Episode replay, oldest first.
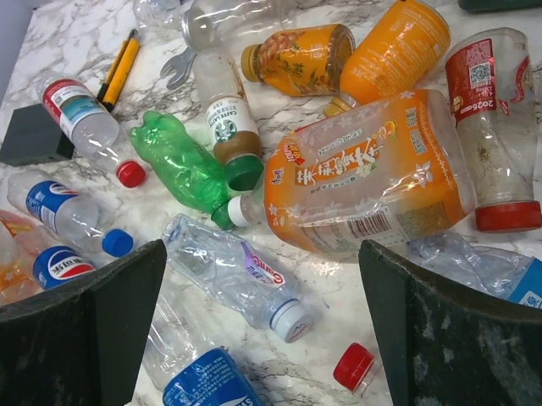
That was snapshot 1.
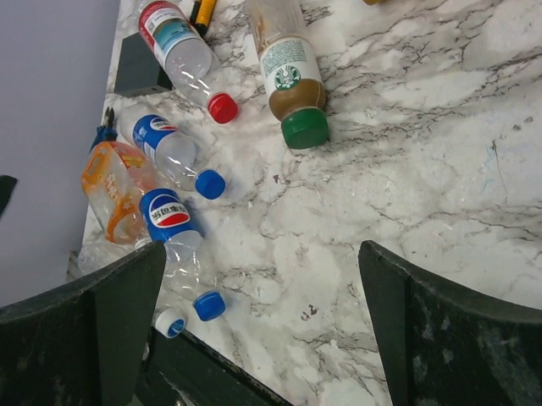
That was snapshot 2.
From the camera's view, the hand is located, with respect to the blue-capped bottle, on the right.
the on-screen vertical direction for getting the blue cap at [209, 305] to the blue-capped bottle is up
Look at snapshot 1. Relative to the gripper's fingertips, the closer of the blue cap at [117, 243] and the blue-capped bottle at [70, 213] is the blue cap.
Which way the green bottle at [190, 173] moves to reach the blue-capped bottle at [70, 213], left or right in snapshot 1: left.
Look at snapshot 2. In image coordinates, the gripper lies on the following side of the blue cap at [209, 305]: right.
